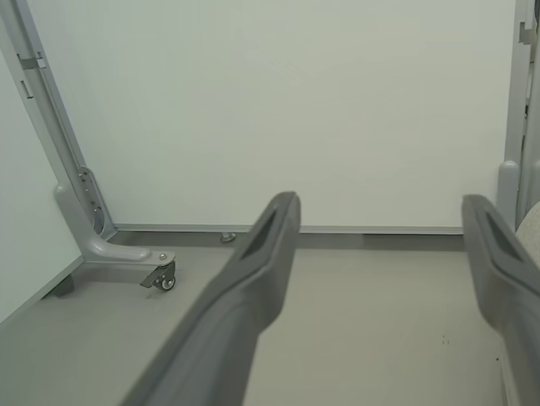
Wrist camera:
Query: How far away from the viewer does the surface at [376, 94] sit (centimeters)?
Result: ~75.2 cm
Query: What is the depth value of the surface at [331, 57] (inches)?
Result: ~29.4 in
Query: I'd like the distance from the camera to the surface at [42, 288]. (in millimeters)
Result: ~930 mm
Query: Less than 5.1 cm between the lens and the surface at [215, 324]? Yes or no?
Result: no
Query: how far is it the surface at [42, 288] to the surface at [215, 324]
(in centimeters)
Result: ~96.8 cm
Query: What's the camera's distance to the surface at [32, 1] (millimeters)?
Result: ~890 mm
